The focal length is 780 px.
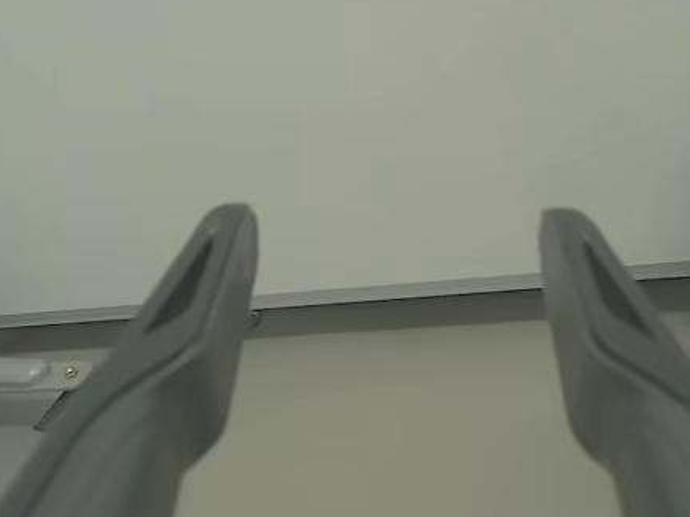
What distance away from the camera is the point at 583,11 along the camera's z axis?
0.703 m

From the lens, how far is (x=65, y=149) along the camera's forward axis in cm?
89.5

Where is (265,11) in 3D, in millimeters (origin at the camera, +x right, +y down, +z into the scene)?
(-81, -248, 759)

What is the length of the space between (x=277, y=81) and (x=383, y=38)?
0.124 m

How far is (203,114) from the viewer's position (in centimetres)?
83.7

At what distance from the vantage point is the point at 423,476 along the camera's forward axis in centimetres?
77.4

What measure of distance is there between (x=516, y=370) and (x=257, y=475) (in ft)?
0.970

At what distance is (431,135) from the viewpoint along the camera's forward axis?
0.801 meters

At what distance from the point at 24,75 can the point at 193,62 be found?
20.1cm

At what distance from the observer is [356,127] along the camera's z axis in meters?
0.813

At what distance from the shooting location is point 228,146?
854 millimetres

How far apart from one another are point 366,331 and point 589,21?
464mm

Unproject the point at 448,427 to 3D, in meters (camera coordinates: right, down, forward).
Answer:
(0.107, 0.172, 0.818)

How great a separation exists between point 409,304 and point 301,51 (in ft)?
1.231

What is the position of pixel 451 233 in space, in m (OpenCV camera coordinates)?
(0.119, -0.028, 0.862)

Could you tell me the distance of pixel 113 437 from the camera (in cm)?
7.8

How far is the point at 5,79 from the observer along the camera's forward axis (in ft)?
2.808

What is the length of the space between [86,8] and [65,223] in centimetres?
28.1
